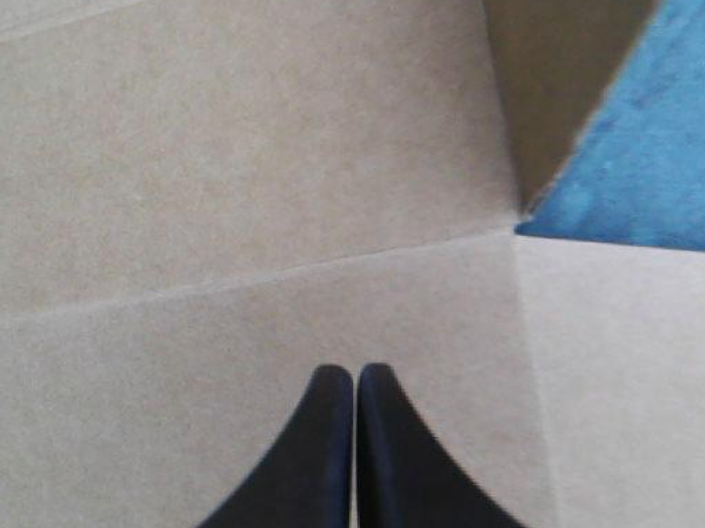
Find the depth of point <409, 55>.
around 0.190 meters
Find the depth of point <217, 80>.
around 0.203 meters
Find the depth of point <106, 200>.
around 0.203 meters
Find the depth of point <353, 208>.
around 0.186 meters
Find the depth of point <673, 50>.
around 0.188 meters
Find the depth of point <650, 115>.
around 0.191 meters
